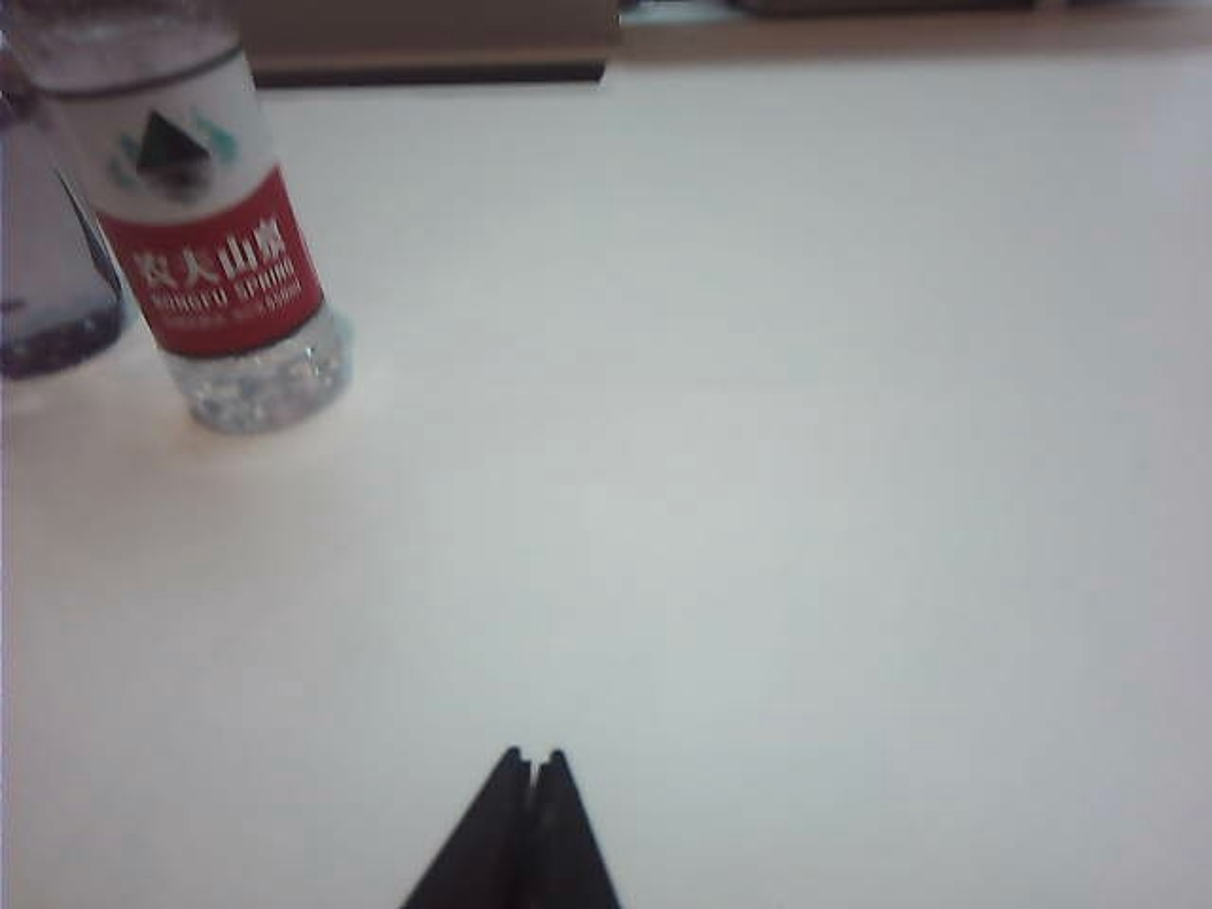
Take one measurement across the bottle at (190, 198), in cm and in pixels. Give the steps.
True size ≈ 5.9 cm
Endpoints: (102, 230), (279, 168)
Size in pixels = √((279 - 102)² + (230 - 168)²) = 188 px
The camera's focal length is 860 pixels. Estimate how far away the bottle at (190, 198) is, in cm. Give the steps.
Depth = focal length × true size / size in pixels = 860 × 5.9 / 188 = 27.0 cm
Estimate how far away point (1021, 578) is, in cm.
24.9
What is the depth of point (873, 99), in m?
0.54
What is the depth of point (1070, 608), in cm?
24.0
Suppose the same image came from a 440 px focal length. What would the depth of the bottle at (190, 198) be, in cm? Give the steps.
Depth = focal length × true size / size in pixels = 440 × 5.9 / 188 = 13.8 cm
